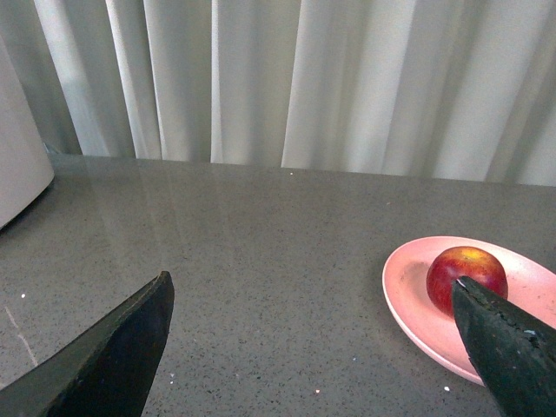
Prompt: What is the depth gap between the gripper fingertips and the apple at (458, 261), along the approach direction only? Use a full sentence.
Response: Ignoring sideways offset, the apple at (458, 261) is ahead of the fingertips along the gripper's pointing direction by 21.8 cm.

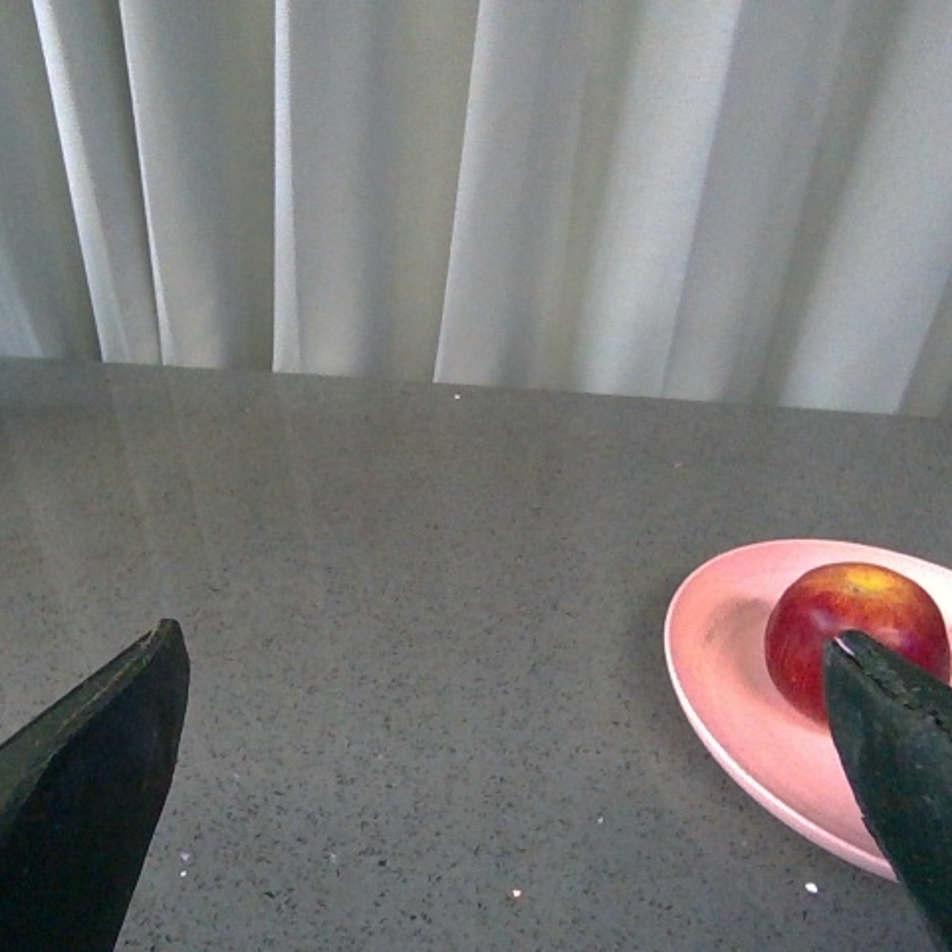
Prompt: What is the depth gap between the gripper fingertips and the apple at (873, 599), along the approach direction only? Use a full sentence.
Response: Ignoring sideways offset, the apple at (873, 599) is ahead of the fingertips along the gripper's pointing direction by 21.3 cm.

